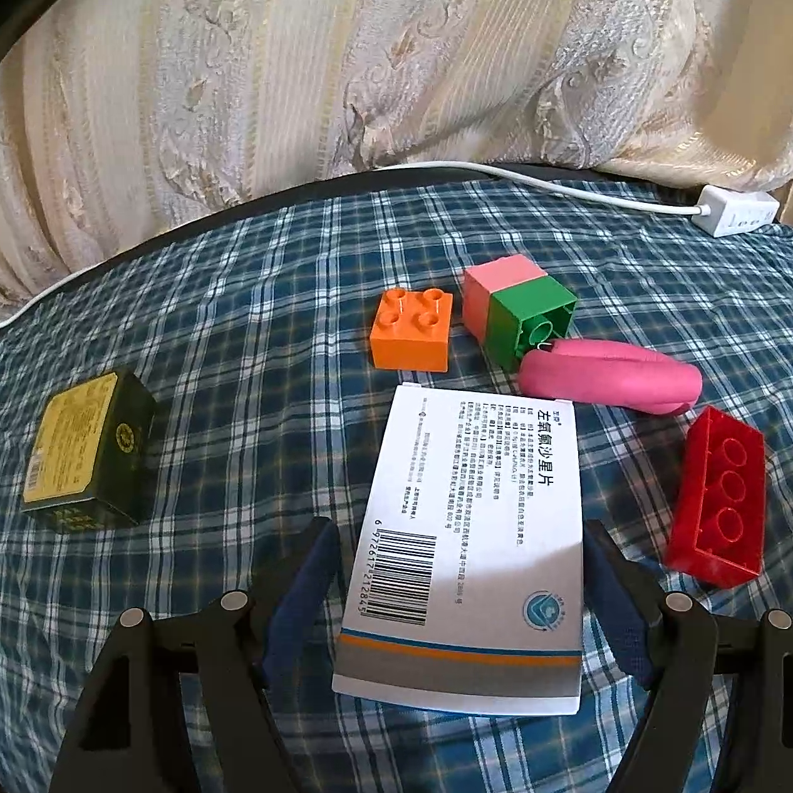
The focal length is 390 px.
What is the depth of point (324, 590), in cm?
9.6
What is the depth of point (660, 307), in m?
0.198
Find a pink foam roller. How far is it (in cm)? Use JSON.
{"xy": [610, 378], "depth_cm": 12.9}
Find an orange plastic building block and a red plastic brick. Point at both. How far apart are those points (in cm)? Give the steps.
Orange plastic building block: at (413, 331), depth ≈ 15.1 cm
Red plastic brick: at (720, 497), depth ≈ 11.0 cm
Difference across the image ≈ 12.6 cm
Depth difference = 15.1 − 11.0 = 4.1 cm
Straight-line distance = √(difference across the image² + depth difference²) = √(12.6² + 4.1²) = 13.3 cm
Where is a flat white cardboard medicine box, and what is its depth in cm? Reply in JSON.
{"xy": [466, 547], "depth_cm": 10.1}
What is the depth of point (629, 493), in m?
0.133
